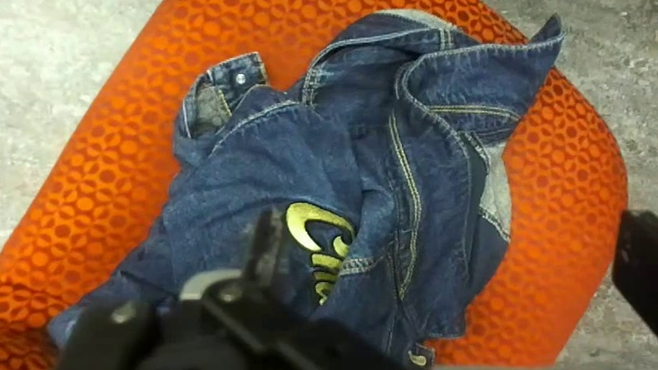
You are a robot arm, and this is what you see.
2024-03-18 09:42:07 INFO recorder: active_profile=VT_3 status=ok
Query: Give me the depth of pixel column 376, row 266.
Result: 45.3 cm
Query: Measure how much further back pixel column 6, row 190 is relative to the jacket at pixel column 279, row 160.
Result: 59.0 cm
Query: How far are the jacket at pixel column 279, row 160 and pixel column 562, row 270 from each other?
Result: 30.4 cm
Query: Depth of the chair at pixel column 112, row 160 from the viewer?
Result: 51.8 cm
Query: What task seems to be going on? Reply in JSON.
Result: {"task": "handling a denim garment on an orange seat"}
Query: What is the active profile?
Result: The active profile is VT_3.
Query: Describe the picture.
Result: A crumpled blue denim garment with yellow embroidery lies on an orange patterned seat, with a blurry dark gripper in the foreground.
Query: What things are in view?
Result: Denim garment, orange patterned seat, grey floor, dark gripper parts
